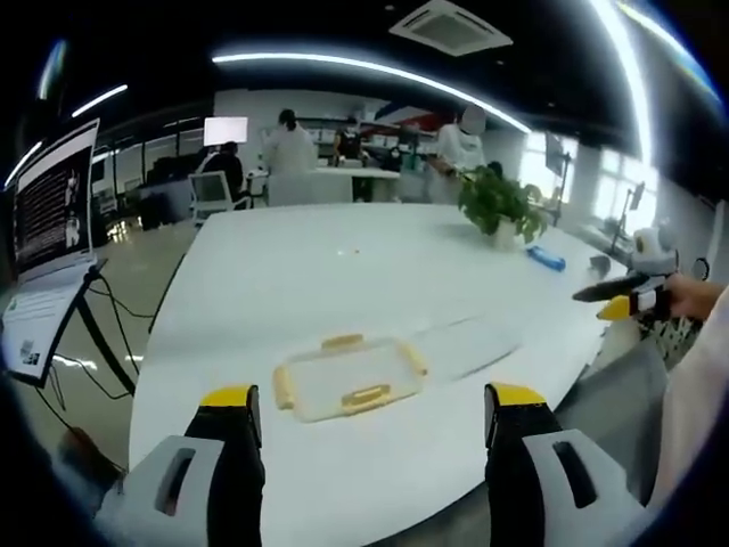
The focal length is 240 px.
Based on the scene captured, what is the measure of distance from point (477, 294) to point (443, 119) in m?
6.126

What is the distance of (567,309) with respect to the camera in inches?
19.40

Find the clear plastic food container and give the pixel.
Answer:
(347,373)

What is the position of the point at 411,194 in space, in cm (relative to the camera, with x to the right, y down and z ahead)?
(48.2, -95.5, 278.0)

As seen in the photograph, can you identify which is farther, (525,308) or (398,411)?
(525,308)

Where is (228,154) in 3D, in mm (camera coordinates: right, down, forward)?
(-1317, -1094, 1736)

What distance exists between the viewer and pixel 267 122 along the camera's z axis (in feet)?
12.117

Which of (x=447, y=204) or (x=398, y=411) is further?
(x=447, y=204)

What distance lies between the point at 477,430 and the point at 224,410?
0.288 meters

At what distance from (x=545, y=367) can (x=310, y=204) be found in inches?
45.59

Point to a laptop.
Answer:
(50, 227)

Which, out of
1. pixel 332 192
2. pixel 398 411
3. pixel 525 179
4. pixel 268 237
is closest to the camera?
pixel 398 411

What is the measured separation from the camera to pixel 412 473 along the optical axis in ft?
0.618

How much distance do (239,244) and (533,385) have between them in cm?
79.2

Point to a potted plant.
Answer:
[501, 205]

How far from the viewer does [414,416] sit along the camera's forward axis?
25.7 centimetres

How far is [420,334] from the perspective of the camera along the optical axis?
394 mm

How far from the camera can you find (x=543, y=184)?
12.884 feet

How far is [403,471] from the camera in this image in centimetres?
19.1

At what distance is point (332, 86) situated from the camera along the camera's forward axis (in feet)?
12.445

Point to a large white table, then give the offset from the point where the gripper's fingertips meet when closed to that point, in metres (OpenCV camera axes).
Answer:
(342, 268), offset (-0.068, -0.063, 0.451)
